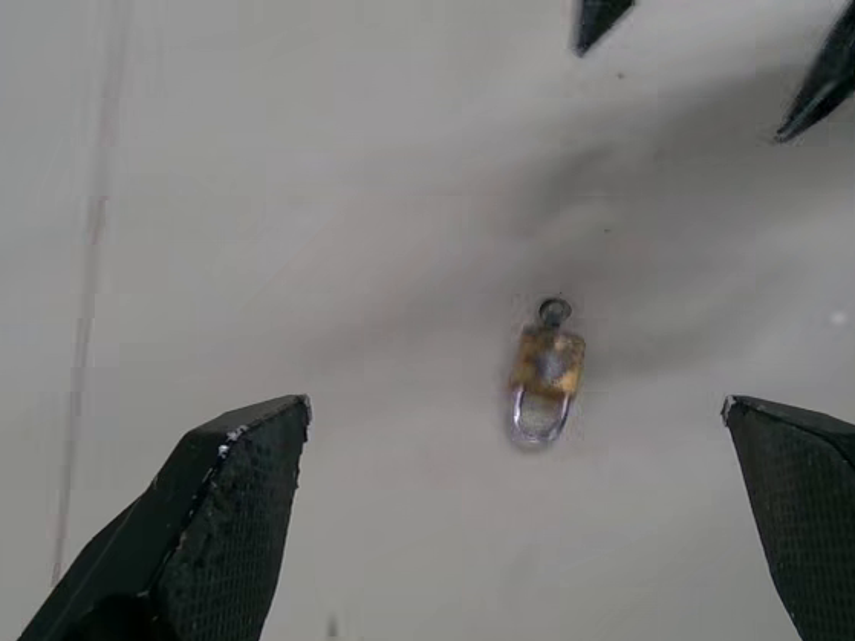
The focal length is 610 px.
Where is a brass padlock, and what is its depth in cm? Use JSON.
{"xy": [548, 363], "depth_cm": 20.8}
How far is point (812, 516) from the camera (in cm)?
7.7
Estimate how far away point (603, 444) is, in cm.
19.5
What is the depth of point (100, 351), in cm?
22.5
